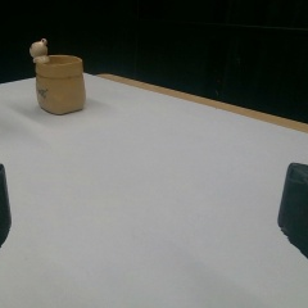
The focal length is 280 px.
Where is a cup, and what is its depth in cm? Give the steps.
Location: (59, 82)
Edge pixels: (36, 80), (82, 73)
Size in pixels = √((82 - 36)² + (80 - 73)²) = 47 px
Actual size ≈ 7.0 cm
Distance = focal length · actual size / size in pixels = 280 · 7.0 / 47 = 41.7 cm
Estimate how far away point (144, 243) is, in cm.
20.5
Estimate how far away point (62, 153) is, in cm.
32.7
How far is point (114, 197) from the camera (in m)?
0.254
